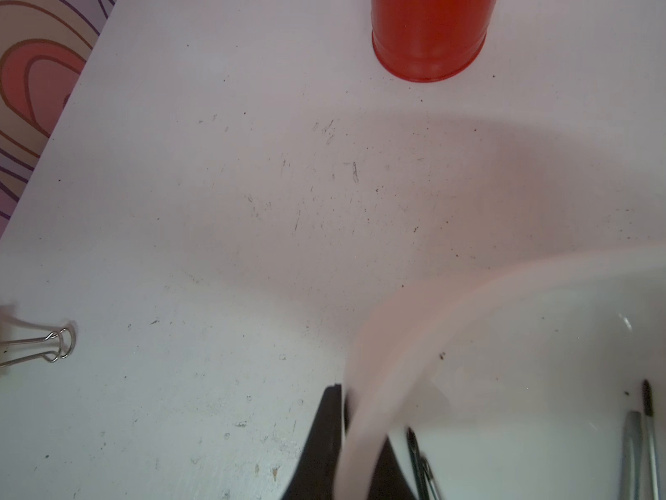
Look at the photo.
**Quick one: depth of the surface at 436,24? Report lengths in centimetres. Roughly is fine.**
18

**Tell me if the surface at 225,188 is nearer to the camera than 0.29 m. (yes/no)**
Yes

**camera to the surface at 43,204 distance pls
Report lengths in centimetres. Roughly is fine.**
27

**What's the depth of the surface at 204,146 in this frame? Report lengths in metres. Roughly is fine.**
0.25

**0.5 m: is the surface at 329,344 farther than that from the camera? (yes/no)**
No

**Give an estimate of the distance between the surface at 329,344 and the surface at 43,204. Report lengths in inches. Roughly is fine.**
11

